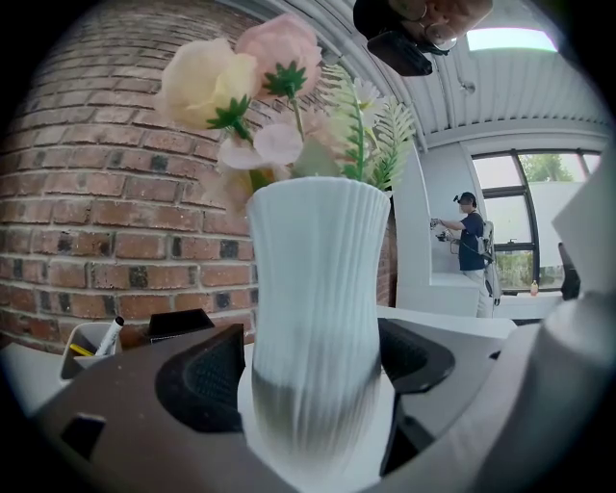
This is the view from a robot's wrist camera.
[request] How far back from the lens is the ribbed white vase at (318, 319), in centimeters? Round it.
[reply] 5
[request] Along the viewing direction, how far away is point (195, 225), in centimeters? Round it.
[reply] 26
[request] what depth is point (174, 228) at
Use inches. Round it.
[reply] 9
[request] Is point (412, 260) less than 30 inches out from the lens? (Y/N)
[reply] N.
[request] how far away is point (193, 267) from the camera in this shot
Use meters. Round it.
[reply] 0.25
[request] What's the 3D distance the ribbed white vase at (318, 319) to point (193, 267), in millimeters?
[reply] 318
